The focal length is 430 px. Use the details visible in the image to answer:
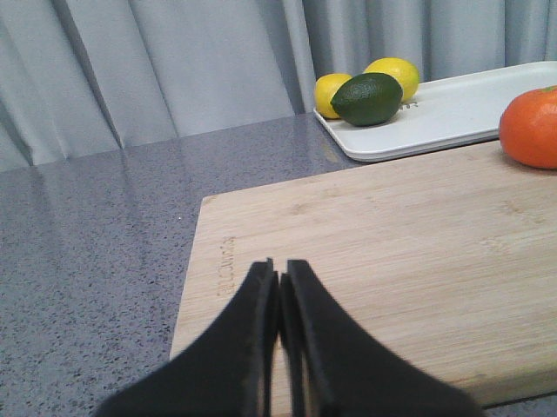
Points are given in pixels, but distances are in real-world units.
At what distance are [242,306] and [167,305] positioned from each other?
19.4cm

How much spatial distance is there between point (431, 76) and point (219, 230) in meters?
0.557

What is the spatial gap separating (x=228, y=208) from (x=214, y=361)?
28.4 cm

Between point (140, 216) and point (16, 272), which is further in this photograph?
point (140, 216)

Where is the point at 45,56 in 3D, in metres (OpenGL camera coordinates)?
(-0.323, 0.184, -0.596)

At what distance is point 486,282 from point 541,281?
0.081ft

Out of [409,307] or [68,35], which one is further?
[68,35]

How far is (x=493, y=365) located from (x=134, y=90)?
1.934 feet

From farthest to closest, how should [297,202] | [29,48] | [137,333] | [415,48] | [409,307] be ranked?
1. [415,48]
2. [29,48]
3. [297,202]
4. [137,333]
5. [409,307]

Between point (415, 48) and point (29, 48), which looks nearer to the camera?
point (29, 48)

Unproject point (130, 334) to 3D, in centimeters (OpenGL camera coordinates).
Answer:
(-8.6, -8.5, -25.1)

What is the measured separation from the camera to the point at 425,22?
0.683 m

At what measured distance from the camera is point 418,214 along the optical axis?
289 mm

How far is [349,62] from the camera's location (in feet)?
2.255

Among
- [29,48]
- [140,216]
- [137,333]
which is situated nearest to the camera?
[137,333]

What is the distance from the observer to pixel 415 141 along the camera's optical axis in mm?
458

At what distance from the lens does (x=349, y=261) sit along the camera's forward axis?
251 mm

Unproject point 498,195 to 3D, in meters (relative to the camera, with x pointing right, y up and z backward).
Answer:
(0.150, -0.005, -0.294)

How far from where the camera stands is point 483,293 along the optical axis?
0.207 meters

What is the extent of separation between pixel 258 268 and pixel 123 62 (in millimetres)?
574

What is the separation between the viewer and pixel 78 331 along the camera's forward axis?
262 millimetres

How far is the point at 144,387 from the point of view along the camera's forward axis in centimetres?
6.1

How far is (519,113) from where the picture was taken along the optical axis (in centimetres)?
31.5
